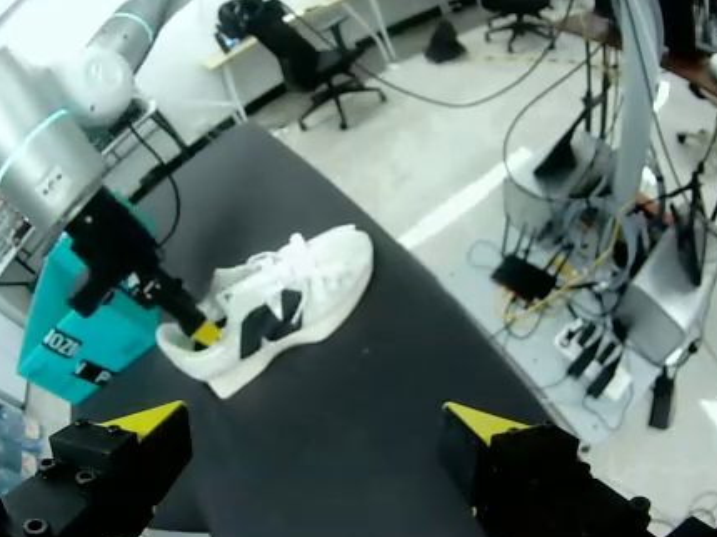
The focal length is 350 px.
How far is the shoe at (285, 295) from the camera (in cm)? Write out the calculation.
Real span ≈ 27.6 cm
Edge pixels: (174, 362), (372, 244)
Apparent span = √((372 - 174)² + (362 - 244)²) = 230 px
Depth = focal length × real span / apparent span = 350 × 27.6 / 230 = 42.0 cm
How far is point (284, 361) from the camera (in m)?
0.43
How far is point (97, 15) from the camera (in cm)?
193.4
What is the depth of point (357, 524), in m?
0.28
